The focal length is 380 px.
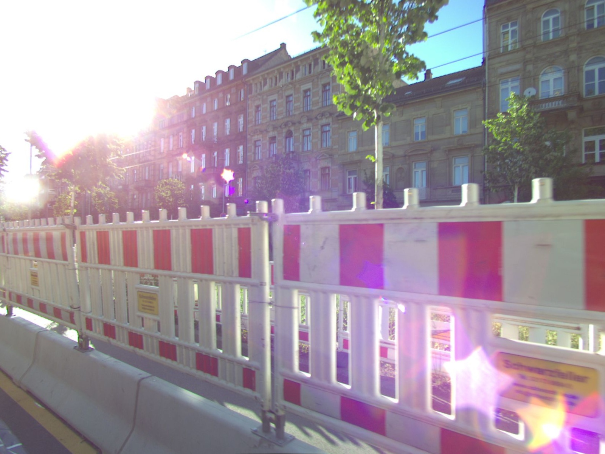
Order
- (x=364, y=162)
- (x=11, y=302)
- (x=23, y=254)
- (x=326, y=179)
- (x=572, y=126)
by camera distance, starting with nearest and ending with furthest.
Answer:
(x=23, y=254) → (x=11, y=302) → (x=572, y=126) → (x=364, y=162) → (x=326, y=179)

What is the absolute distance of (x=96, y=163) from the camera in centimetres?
1089

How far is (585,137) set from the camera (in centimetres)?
2373

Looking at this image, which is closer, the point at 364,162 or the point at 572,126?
the point at 572,126

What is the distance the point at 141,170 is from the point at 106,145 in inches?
1930

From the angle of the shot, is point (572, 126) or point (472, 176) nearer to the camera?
point (572, 126)

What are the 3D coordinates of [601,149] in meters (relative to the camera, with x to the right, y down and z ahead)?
(17.61, -4.45, 23.26)

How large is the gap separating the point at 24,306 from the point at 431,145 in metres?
27.6

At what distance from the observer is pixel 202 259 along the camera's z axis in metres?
20.8

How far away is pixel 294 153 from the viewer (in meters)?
37.4

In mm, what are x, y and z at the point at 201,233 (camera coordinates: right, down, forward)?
(-12725, 847, 46945)

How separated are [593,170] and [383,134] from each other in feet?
62.1

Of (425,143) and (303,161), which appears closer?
(425,143)

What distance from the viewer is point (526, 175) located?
1200 cm

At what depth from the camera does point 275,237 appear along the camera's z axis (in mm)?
38374

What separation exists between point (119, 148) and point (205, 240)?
34.9 m

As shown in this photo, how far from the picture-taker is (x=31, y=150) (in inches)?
452

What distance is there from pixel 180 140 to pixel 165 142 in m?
0.15

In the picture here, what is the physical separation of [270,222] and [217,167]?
1577cm

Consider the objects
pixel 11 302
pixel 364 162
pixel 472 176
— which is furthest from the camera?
pixel 364 162

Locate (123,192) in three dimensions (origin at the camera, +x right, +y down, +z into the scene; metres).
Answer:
(-28.38, -5.24, 58.20)

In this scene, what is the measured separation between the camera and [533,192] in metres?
21.2

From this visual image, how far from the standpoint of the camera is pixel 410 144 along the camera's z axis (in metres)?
30.1
